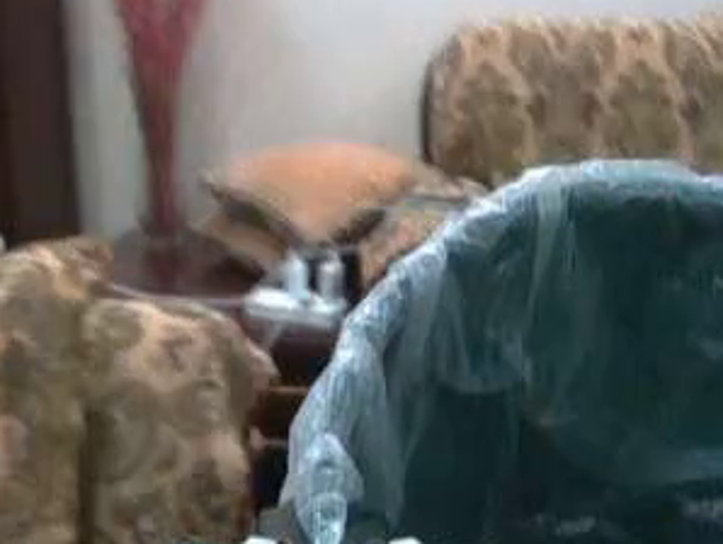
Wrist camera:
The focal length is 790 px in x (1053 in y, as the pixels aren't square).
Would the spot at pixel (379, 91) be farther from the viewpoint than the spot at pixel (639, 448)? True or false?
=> True
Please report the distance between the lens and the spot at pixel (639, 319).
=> ~275 mm
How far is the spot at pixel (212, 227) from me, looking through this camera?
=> ~2106 mm
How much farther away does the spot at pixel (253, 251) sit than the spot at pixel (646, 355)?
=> ~1690 mm
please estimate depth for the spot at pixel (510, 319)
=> ~269 mm
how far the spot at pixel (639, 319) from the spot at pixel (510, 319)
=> ~44 mm
